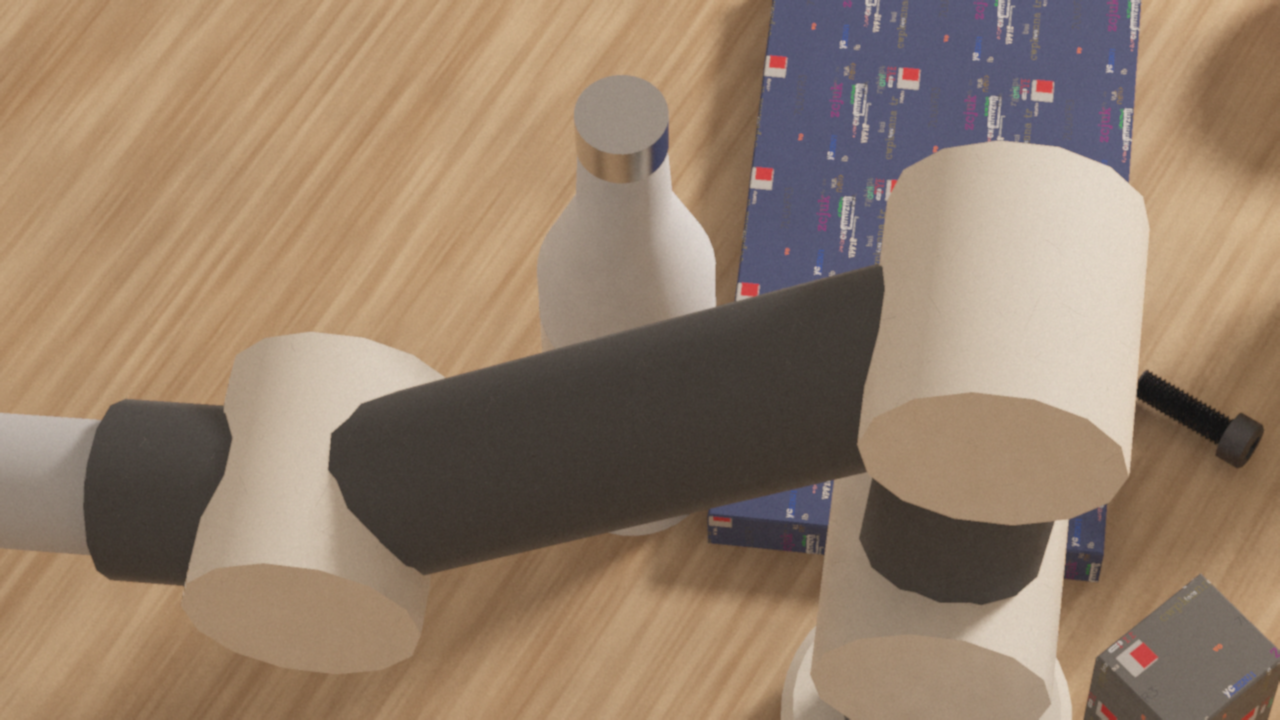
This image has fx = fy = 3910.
Judge whether the bolt seen at (1203,419) lies more than 3 metres away from the camera. True or false?
False.
Judge whether pixel (979,299) lies more than 2 metres away from the camera. True or false?
False.
Judge whether pixel (965,719) lies more than 3 metres away from the camera. True or false?
False.
Judge whether pixel (243,13) lies more than 4 metres away from the camera. True or false?
False.
Judge whether pixel (634,88) lies more than 0.6 metres away from the camera. True or false?
True.
